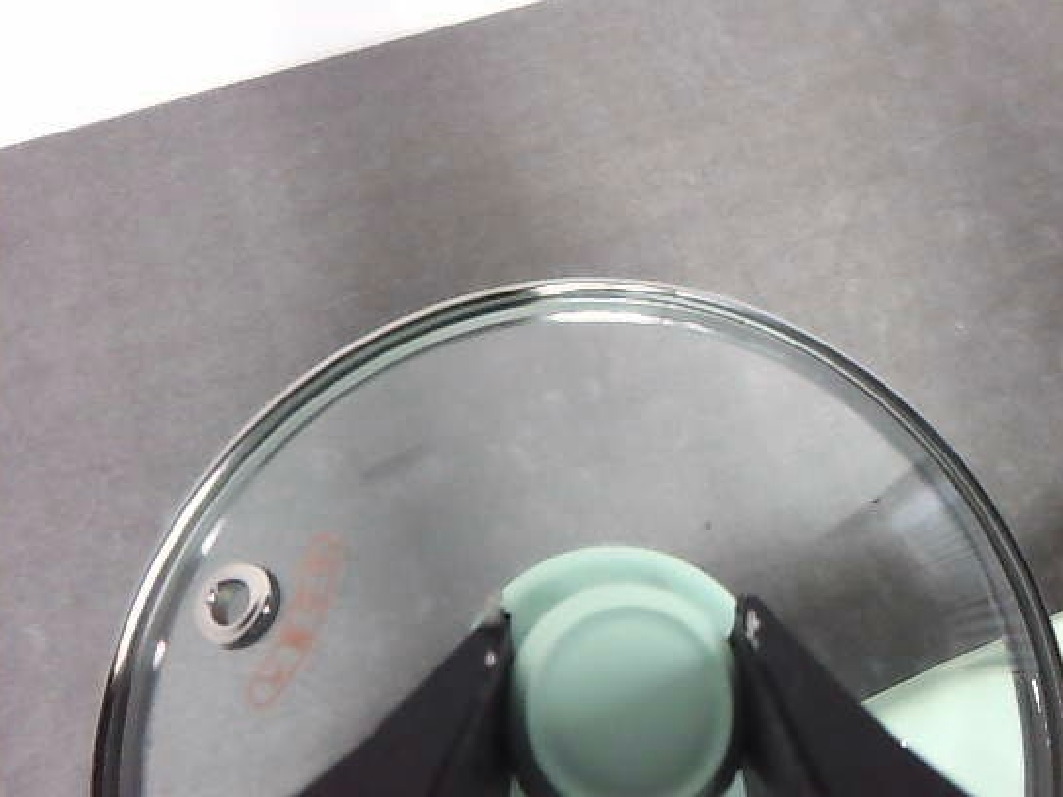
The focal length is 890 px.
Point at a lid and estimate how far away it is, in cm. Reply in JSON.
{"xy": [663, 434], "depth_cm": 37.1}
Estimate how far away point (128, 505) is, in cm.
36.6
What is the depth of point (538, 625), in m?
0.108
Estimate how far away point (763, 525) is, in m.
0.370
